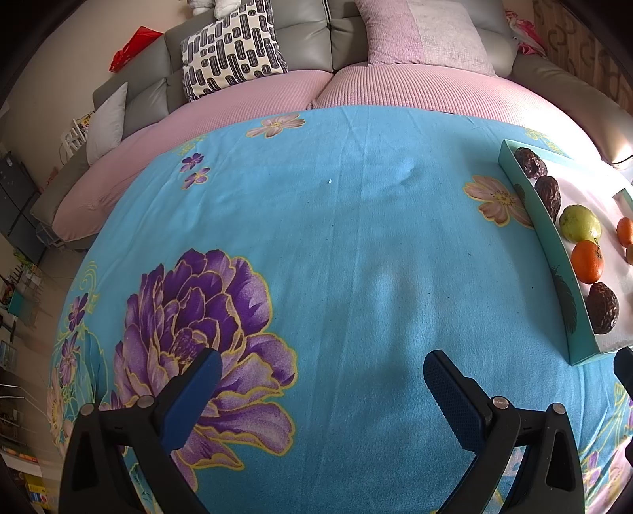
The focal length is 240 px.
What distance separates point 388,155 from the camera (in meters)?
0.225

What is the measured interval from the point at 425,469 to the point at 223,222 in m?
0.245

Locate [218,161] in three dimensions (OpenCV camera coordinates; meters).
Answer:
(-0.139, -0.159, 0.279)

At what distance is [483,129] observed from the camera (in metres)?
0.236

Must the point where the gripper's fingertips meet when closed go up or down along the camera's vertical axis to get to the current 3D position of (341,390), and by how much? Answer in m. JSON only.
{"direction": "down", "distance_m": 0.026}

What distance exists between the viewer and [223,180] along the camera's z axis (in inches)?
9.89

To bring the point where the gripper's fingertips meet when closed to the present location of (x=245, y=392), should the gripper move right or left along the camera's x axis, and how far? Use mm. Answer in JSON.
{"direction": "left", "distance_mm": 46}

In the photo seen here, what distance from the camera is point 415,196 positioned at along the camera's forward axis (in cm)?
19.0

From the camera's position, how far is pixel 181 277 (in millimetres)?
183

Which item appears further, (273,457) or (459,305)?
(459,305)

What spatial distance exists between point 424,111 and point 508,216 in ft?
0.738

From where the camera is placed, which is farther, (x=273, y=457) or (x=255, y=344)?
(x=255, y=344)

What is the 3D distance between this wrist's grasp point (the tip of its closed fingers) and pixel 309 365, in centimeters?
1.7

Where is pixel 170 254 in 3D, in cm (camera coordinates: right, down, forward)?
(-14.6, -2.3, 20.3)

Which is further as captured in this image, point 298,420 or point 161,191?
point 161,191

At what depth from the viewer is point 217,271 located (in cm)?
17.9

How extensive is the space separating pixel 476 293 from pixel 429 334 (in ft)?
0.149

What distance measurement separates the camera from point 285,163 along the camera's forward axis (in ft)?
0.799

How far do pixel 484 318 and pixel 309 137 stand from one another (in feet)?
0.897

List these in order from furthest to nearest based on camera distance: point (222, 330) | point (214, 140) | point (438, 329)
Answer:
point (214, 140) > point (222, 330) > point (438, 329)

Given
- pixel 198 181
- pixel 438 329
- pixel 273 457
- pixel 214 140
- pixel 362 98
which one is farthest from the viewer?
pixel 362 98

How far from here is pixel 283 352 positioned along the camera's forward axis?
14.0 centimetres

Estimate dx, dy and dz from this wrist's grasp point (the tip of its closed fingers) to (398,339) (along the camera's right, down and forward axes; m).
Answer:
(0.045, 0.000, 0.002)

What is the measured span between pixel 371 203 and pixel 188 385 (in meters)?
0.181

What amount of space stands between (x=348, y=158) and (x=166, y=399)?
251mm

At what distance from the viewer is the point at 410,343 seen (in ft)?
0.424

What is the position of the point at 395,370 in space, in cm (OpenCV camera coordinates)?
(4.1, 5.1, 12.3)
